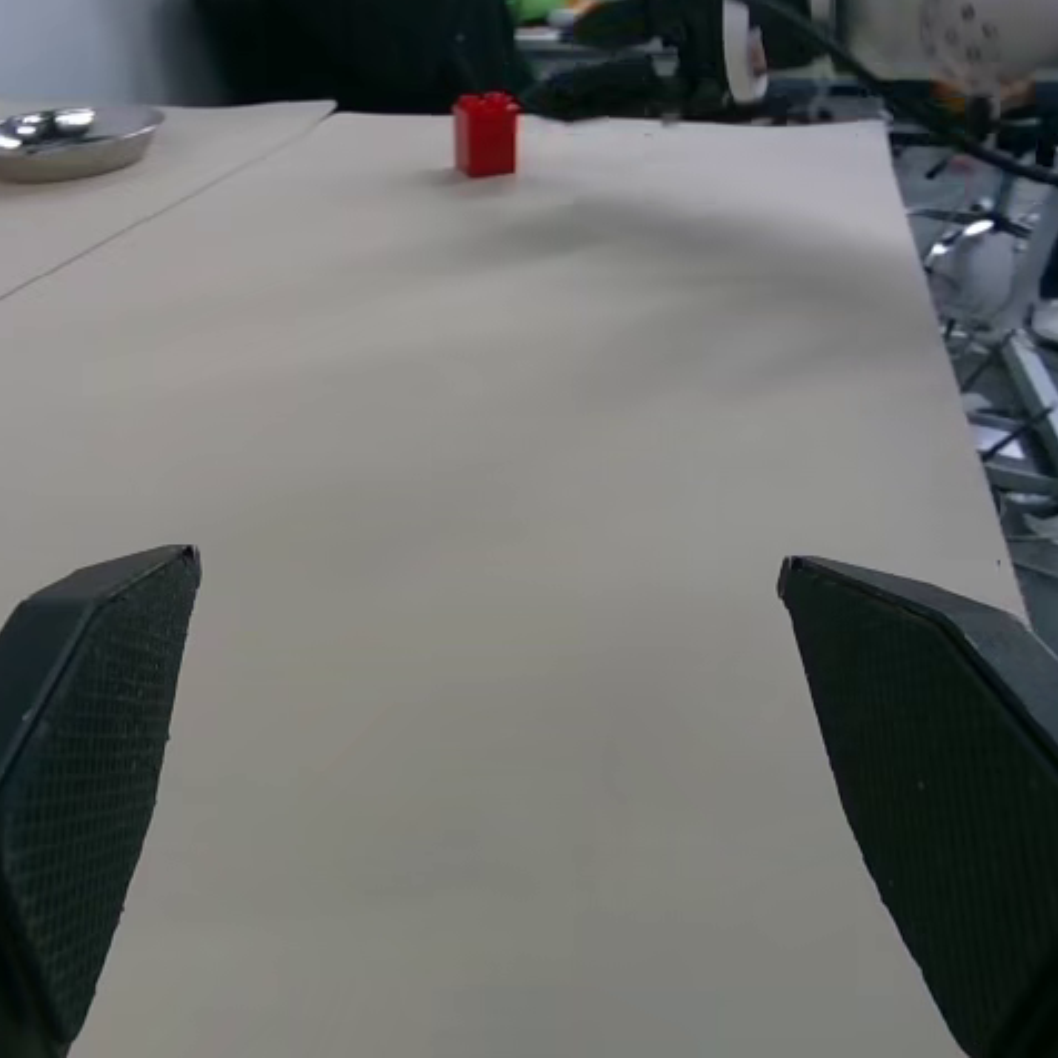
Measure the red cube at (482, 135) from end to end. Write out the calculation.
True size ≈ 3.7 cm
Edges: (456, 135), (516, 135)
Apparent size = 516 − 456 = 60 px
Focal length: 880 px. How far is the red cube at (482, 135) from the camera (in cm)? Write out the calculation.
Depth = focal length × true size ÷ apparent size = 880 × 3.7 ÷ 60 = 54.3 cm
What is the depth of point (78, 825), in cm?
6.8
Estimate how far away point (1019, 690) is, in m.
0.067
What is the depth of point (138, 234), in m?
0.510
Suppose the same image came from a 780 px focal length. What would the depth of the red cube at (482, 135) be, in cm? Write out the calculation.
Depth = focal length × true size ÷ apparent size = 780 × 3.7 ÷ 60 = 48.1 cm
